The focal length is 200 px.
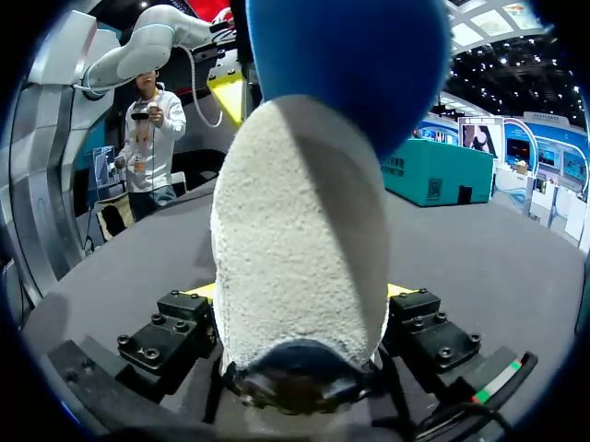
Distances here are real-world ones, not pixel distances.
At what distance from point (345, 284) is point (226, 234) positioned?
39mm

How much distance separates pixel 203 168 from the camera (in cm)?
244.2

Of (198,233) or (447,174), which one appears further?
(447,174)

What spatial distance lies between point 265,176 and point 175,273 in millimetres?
189

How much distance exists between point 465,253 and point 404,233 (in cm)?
9.7

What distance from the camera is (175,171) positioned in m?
2.232

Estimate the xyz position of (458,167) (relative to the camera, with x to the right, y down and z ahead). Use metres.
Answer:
(0.360, -0.101, 0.324)

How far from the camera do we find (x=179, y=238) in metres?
0.260

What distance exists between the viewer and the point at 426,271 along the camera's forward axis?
0.541ft

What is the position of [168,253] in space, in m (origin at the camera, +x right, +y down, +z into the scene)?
(-0.174, 0.056, 0.214)

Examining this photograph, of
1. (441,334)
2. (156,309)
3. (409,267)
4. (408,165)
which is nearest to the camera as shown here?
(441,334)

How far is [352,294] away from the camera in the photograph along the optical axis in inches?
2.04

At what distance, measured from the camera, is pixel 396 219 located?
30.1cm

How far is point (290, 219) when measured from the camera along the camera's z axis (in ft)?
0.177

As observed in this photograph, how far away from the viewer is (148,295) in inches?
5.35

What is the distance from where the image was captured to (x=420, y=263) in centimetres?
17.9

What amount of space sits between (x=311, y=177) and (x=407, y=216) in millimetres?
320

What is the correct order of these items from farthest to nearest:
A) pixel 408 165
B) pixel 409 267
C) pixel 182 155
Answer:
1. pixel 182 155
2. pixel 408 165
3. pixel 409 267

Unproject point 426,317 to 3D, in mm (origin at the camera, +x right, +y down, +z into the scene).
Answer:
(55, 46, 62)

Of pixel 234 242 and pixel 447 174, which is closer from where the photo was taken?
pixel 234 242

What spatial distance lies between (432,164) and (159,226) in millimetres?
554

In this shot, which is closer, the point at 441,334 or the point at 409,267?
the point at 441,334

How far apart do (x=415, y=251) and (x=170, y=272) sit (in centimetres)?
28.6
